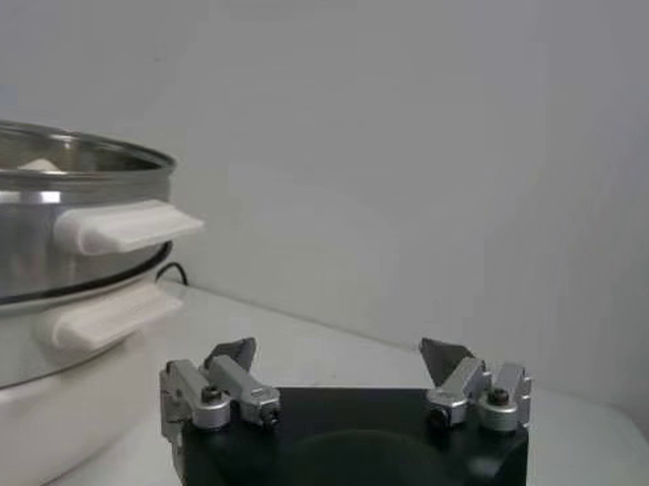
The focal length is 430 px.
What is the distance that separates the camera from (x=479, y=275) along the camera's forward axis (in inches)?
21.45

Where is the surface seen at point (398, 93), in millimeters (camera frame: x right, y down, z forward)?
(91, -184, 531)

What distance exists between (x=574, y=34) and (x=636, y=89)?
87 mm

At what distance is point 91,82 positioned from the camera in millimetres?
657

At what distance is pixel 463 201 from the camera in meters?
0.533

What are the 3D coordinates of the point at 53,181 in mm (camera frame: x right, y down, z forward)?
(-146, -33, 229)

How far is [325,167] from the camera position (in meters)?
0.577

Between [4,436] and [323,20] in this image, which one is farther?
[323,20]

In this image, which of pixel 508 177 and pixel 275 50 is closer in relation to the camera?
pixel 508 177

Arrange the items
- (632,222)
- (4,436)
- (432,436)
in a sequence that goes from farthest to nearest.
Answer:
(632,222), (4,436), (432,436)

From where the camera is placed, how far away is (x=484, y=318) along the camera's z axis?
1.819ft

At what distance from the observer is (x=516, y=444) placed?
139 millimetres

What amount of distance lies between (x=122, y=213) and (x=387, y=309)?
0.405 metres

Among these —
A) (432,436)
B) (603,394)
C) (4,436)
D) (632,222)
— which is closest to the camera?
(432,436)

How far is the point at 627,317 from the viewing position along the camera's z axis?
0.506m

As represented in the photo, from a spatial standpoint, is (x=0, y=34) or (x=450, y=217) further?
(x=0, y=34)

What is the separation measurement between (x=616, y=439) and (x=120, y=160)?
606 mm

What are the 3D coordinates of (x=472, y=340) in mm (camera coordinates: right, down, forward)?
(193, 127, 565)

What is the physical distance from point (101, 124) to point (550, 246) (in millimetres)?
662

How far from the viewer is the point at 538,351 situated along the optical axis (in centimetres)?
54.3

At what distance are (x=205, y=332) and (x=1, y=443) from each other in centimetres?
29.5

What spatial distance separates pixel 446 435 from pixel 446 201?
42.9cm

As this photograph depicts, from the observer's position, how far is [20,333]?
24.3 centimetres
